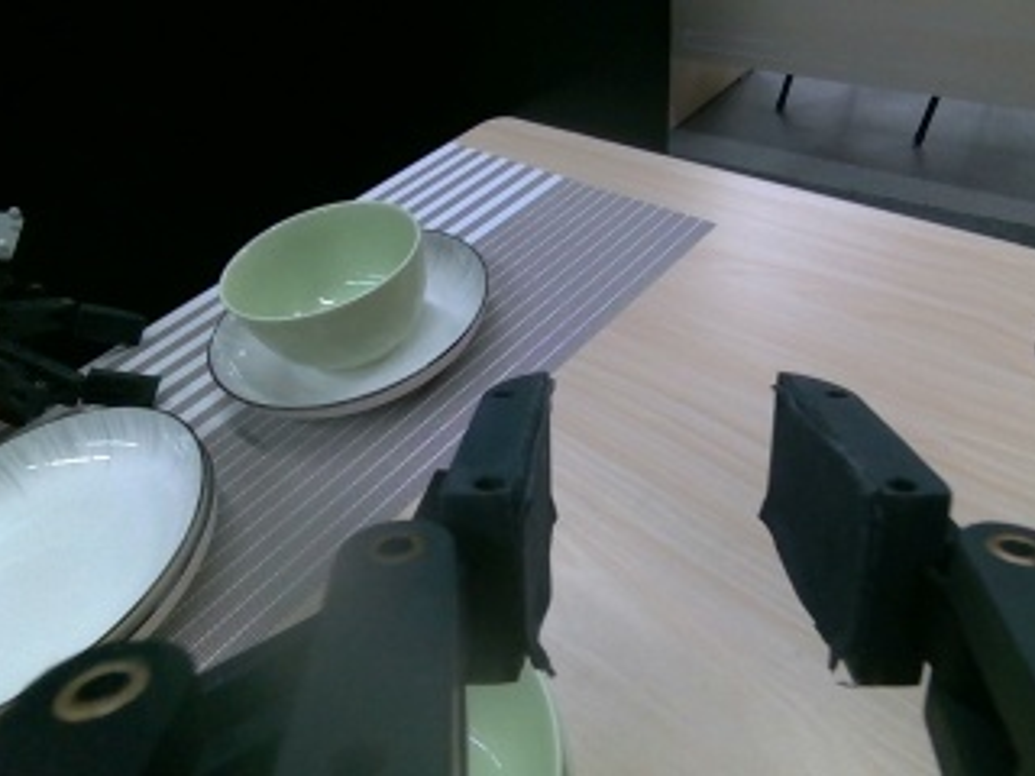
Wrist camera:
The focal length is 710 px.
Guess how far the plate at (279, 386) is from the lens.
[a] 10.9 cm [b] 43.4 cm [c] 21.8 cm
[b]
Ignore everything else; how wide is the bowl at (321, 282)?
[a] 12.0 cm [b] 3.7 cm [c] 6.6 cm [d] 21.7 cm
[a]
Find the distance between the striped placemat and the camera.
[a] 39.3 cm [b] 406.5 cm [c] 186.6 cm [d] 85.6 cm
[a]
